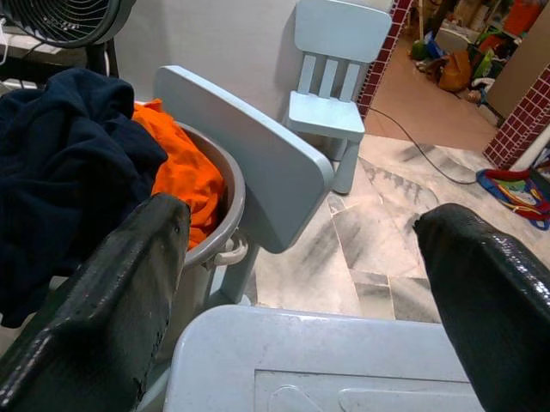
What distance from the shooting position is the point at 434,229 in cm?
9.4

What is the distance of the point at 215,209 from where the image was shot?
50.5 centimetres

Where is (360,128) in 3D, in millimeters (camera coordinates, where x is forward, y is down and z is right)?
(1360, -289, 331)

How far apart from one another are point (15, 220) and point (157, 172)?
17.7cm

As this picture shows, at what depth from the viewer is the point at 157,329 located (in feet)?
0.268

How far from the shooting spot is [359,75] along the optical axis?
1504 mm

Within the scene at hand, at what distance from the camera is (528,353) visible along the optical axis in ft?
0.210

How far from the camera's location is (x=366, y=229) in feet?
4.531

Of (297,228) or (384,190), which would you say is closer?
(297,228)

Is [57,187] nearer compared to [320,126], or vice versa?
[57,187]

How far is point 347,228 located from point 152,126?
1.007 metres

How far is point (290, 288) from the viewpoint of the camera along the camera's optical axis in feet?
3.640

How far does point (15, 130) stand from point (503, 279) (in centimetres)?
39.0

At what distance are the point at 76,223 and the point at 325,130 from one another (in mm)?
1113

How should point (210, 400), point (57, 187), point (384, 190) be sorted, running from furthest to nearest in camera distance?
point (384, 190) → point (57, 187) → point (210, 400)

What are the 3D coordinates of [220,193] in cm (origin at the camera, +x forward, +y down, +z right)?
(51.7, -1.4, -8.0)

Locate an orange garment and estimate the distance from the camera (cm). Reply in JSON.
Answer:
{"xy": [185, 176], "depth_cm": 47.7}

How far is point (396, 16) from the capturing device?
1398 mm
